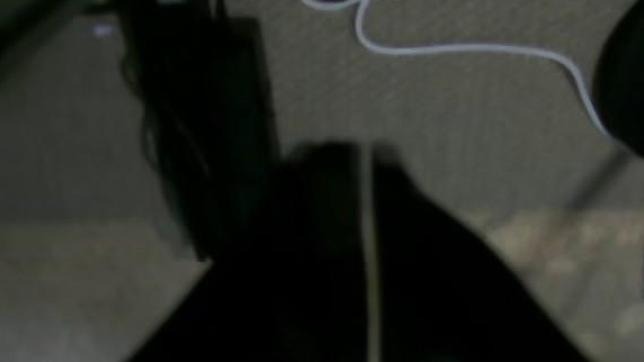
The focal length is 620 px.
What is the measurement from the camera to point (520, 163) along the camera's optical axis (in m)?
0.63

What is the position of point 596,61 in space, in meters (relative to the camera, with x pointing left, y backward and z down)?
(-0.256, -0.570, -0.111)

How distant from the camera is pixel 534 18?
552mm

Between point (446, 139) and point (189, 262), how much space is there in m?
0.33

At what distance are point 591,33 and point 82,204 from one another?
0.54 meters

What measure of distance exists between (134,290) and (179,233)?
0.10 meters

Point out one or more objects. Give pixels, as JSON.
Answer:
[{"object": "looping white cable", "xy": [463, 50]}]

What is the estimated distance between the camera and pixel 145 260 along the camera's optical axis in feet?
2.39

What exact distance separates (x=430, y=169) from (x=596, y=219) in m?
0.20

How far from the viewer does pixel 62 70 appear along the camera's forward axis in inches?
23.78

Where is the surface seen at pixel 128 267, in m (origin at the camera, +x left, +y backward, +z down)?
(0.224, -0.731, 0.102)

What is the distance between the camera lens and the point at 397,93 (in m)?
0.59

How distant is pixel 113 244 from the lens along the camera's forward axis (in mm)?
716

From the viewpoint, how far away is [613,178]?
63.4 cm

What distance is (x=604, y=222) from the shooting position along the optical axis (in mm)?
660
